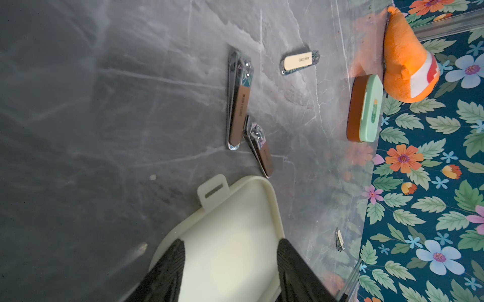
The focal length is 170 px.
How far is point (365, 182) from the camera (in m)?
0.486
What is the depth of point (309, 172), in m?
0.214
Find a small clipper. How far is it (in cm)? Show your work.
Position in the image: (241, 69)
Endpoints: (228, 100), (248, 101)
Span in pixels = √((248 - 228)² + (101 - 100)²) = 20 px
True span ≈ 1.3 cm
Depth = focal length × true span / span in pixels = 170 × 1.3 / 20 = 11.1 cm
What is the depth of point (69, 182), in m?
0.065
